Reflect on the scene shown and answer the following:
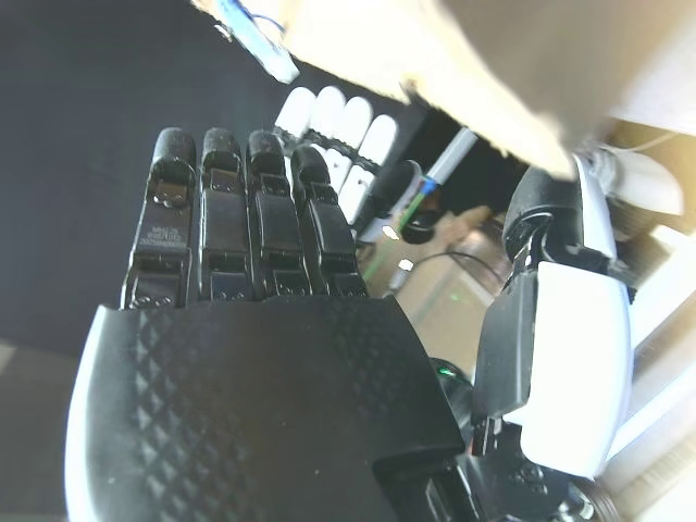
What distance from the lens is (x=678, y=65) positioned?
20.1 centimetres
